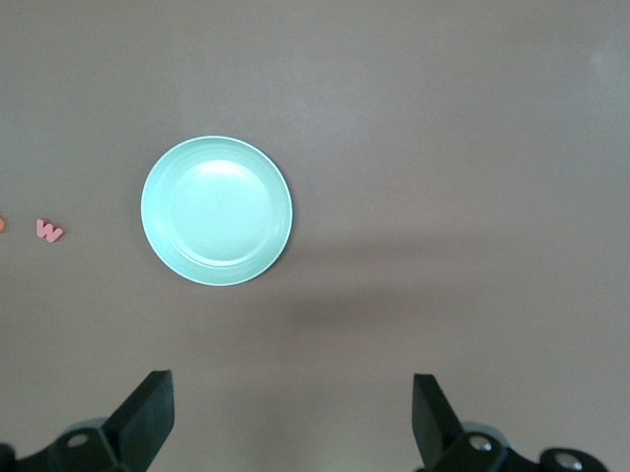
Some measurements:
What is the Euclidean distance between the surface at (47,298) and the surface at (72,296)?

Around 1.4 inches, point to point.

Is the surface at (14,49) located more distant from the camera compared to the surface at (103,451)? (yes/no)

Yes.

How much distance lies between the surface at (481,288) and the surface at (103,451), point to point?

It's about 21.6 inches.

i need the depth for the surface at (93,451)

The depth is 4.1 inches.

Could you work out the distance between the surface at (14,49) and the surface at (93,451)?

~24.1 inches

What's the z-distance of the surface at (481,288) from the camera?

Maybe 22.5 inches.

